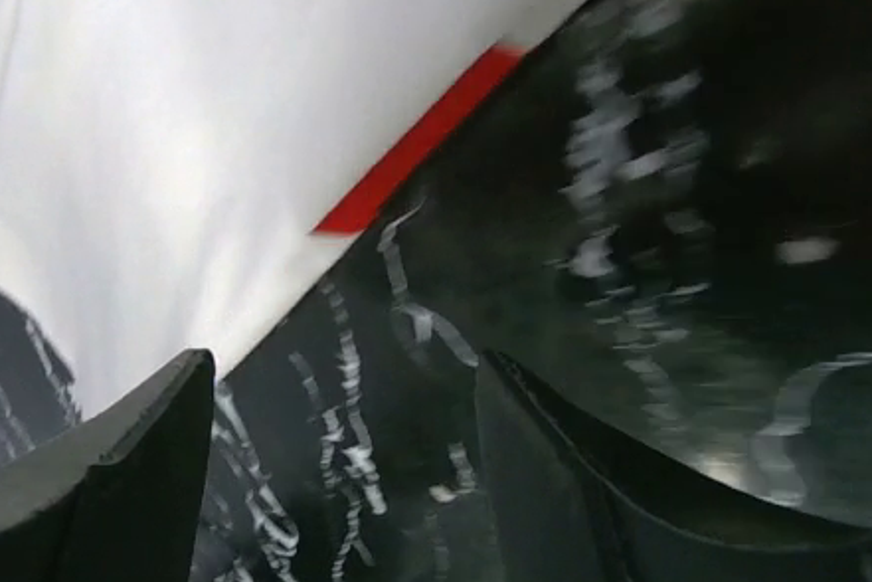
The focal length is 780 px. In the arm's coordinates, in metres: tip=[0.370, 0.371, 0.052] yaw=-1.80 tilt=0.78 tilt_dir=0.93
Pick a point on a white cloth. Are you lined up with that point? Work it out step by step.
White cloth: at (246, 42)
Where the gripper would land if it went straight down: (459, 283)
Error right in the image ~ -0.058 m
Error up in the image ~ 0.044 m
Image right, in the arm's axes = (cos(yaw), sin(yaw)) = (cos(-1.80), sin(-1.80)) = (-0.227, -0.974)
Image up, in the arm's axes = (-sin(yaw), cos(yaw)) = (0.974, -0.227)
Move = error right * image right + error up * image up = -0.058 * (-0.227, -0.974) + 0.044 * (0.974, -0.227) = (0.056, 0.047) m
Target = tip + move = (0.370, 0.371) + (0.056, 0.047) = (0.426, 0.418) m
Distance to move = sqrt(0.056**2 + 0.047**2) = 0.073 m
Lined up (within 0.02 m)? 0.073 >= 0.02, so no
